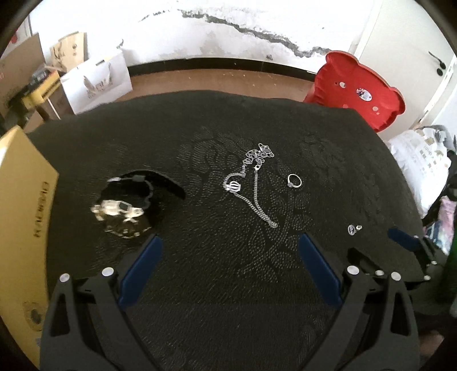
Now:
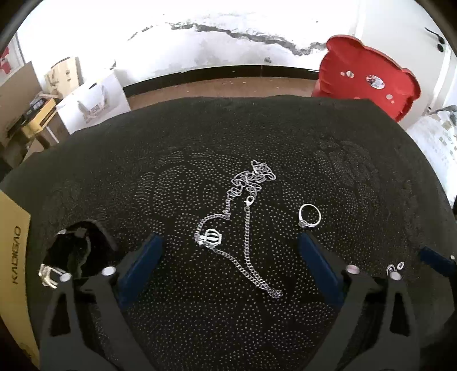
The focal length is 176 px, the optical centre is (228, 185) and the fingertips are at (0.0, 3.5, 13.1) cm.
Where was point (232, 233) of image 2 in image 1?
[246, 185]
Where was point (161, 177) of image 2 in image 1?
[197, 146]
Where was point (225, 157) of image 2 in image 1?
[241, 139]
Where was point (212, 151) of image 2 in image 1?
[232, 134]
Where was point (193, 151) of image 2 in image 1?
[219, 132]
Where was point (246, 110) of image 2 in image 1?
[255, 108]
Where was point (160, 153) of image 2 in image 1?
[194, 130]
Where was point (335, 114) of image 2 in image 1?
[319, 119]
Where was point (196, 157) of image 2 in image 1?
[221, 136]
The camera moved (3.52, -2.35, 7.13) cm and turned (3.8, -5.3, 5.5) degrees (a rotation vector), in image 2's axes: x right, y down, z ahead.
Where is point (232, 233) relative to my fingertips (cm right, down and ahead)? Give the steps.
Same point in image 1: (246, 185)
Lens distortion: small
Corrected for the turn = (246, 185) rotated by (-3.8, 5.3, -5.5) degrees = (263, 194)
Disparity in y = 194 - 233 = -39 px
Pixels from centre = 194 - 185 = 9 px
Depth = (focal length * move down - pixels from centre * move ahead) / disparity = (176 * (-2.35) - 9 * 7.13) / (-39) = (-413.6 - 64.17) / (-39) = -477.77 / (-39) = 12.3 cm
Right of the camera = (x - centre x) * depth / focal length = (232 - 228) * 12.3 / 176 = 0.3 cm
Down from the camera = (y - centre y) * depth / focal length = (233 - 185) * 12.3 / 176 = 3.4 cm
Offset = (right, down, depth) - fingertips = (0.3, 3.4, 12.3) - (0.0, 3.5, 13.1) = (0.3, -0.1, -0.8) cm
Is that point where the fingertips would close? yes
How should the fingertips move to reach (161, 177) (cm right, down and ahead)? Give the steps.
Same point in image 1: (197, 146)
Lens distortion: small
Corrected for the turn = (197, 146) rotated by (-3.8, 5.3, -5.5) degrees = (211, 161)
Disparity in x = 211 - 161 = 50 px
Pixels from centre = 211 - 228 = -17 px
Depth = (focal length * move right - pixels from centre * move ahead) / disparity = (176 * 3.52 - (-17) * 7.13) / 50 = (619.52 - (-121.21)) / 50 = 740.73 / 50 = 14.8 cm
Right of the camera: about -6.0 cm
Down from the camera: about -0.8 cm
Offset = (right, down, depth) - fingertips = (-6.0, -0.8, 14.8) - (0.0, 3.5, 13.1) = (-6.0, -4.3, 1.7) cm
Is that point where the fingertips would close? no
